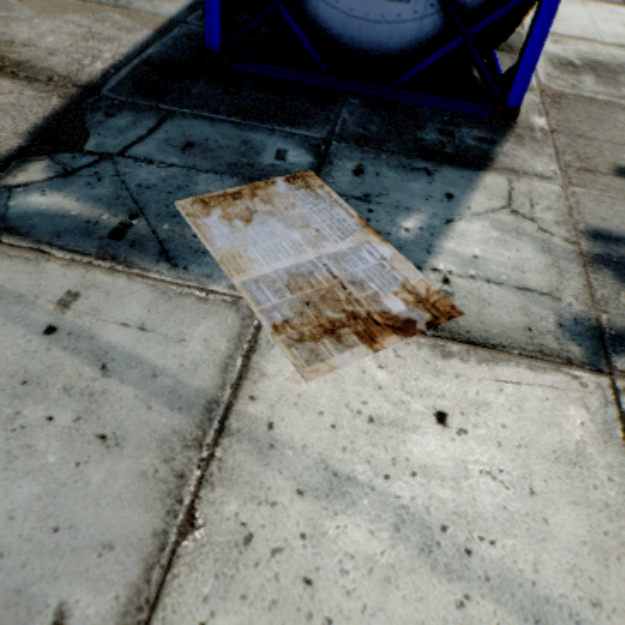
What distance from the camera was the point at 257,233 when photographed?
3.45 metres

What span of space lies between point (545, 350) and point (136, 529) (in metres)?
2.23

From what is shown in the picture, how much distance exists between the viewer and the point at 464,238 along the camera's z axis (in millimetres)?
3647

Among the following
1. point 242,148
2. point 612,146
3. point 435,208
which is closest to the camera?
point 435,208

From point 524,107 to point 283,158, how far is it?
2686 millimetres

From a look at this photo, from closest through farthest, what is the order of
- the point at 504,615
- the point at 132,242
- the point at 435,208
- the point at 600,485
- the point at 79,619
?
the point at 79,619 → the point at 504,615 → the point at 600,485 → the point at 132,242 → the point at 435,208

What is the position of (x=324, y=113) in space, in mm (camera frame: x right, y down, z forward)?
(106, -1714, 4743)

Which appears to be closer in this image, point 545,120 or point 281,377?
point 281,377

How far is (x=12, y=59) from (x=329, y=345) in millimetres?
4161

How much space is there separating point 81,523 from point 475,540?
153 cm

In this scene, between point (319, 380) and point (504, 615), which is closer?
point (504, 615)

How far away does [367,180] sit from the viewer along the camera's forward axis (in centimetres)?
404

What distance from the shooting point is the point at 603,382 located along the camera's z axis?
286 centimetres

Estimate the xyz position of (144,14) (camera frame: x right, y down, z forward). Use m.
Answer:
(-1.83, -3.24, 5.99)

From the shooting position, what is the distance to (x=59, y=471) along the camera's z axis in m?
2.21

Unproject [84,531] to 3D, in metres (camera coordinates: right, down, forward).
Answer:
(-0.85, 0.82, 2.05)

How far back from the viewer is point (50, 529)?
2.04 m

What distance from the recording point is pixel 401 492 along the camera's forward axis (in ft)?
7.55

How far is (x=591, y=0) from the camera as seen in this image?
8.48m

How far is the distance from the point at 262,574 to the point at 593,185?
3.89 meters

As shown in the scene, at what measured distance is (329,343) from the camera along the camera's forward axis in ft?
9.37

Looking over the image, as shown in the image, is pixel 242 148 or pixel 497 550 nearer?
pixel 497 550

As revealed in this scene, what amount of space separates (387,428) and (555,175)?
2.96 m
